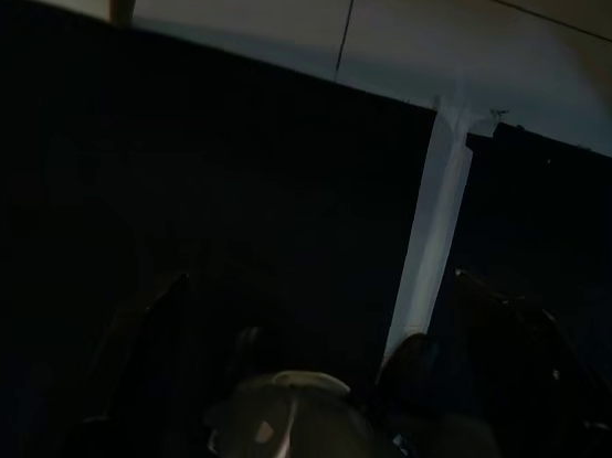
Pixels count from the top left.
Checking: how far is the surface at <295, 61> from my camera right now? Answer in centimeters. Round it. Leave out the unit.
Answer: 64
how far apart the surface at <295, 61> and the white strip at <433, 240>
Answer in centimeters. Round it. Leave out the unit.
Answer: 34
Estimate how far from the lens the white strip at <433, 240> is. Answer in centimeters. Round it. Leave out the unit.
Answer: 69
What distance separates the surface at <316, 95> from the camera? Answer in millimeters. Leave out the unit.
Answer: 649
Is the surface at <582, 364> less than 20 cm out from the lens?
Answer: Yes
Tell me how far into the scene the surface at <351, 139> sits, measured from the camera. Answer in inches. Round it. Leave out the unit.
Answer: 26
